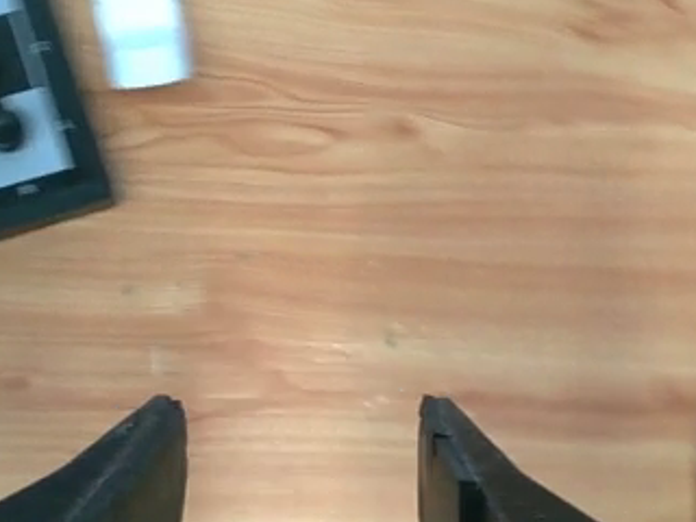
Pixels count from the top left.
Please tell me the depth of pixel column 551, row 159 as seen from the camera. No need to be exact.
40 centimetres

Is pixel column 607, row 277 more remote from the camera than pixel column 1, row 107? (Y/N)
Y

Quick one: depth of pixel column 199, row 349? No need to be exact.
36 centimetres

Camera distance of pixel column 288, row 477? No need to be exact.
35 centimetres

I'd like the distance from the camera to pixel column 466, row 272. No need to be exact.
38 centimetres

